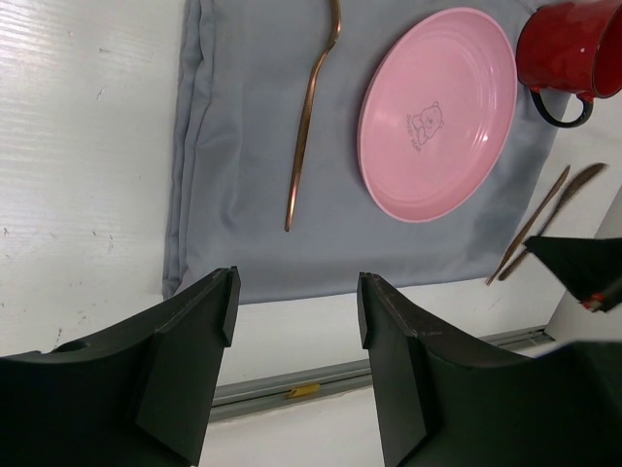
Say which is nearer to the lens: the point at (25, 43) or the point at (241, 322).
The point at (25, 43).
Tell me which of the point at (168, 165) and the point at (223, 270) is more distant from the lens.
Farther: the point at (168, 165)
For this image, determine the depth of the point at (155, 397). [inches]
Looks like 3.2 inches.
Find the distance between the point at (223, 270) and the point at (241, 322). [inches]
Roughly 9.7 inches in a straight line.
Check whether the distance from the camera to the point at (26, 339) exceeds 5 inches.
yes
Compute the depth of the point at (328, 213) in camera coordinates. [inches]
That's 14.6 inches.
